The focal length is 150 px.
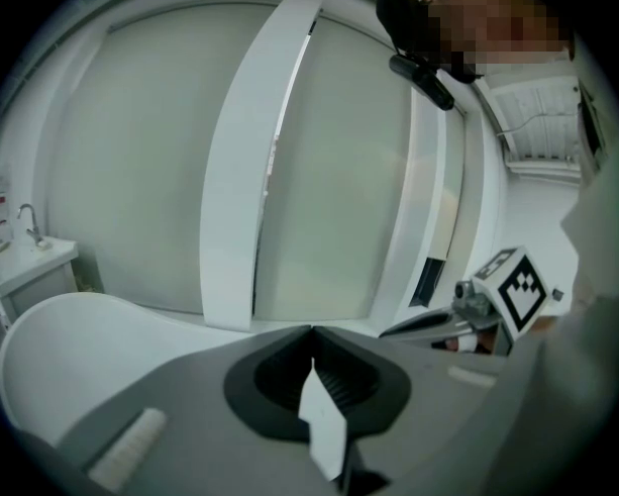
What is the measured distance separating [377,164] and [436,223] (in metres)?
0.84

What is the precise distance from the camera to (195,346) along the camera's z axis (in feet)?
1.74

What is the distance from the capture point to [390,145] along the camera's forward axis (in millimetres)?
798

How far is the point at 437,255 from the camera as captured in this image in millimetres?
1243

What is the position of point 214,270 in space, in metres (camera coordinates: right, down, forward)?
(-0.365, 0.085, 0.524)

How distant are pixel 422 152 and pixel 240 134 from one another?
1.08m

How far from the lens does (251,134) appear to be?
440 mm

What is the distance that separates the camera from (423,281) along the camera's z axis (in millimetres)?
1515

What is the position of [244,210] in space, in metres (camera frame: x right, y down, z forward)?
(-0.226, -0.132, 0.502)

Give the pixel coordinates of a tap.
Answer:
[33,233]

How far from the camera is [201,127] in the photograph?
50.6cm

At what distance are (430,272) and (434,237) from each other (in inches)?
20.89

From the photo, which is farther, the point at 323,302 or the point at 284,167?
the point at 323,302

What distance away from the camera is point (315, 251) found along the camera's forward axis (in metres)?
0.82

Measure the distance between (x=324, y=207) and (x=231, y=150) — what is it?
50.0 centimetres

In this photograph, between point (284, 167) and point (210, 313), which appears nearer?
point (210, 313)

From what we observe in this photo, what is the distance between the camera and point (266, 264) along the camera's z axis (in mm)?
758

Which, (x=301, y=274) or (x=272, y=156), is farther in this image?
(x=301, y=274)
